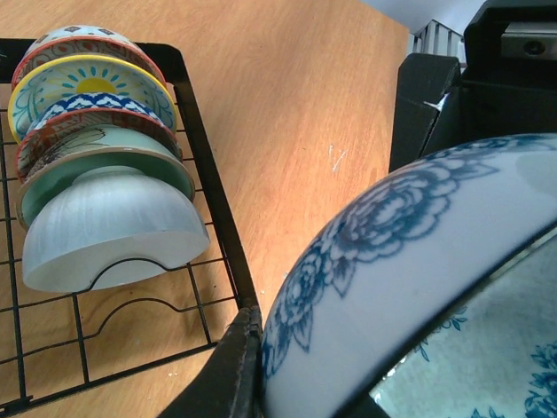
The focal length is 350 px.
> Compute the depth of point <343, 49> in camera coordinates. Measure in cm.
around 54.6 cm
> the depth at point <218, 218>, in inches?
around 12.4 in
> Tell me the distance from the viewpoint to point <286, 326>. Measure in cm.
around 6.8 cm
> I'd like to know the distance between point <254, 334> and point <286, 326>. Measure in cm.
around 1.4 cm
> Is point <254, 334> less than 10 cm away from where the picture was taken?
yes
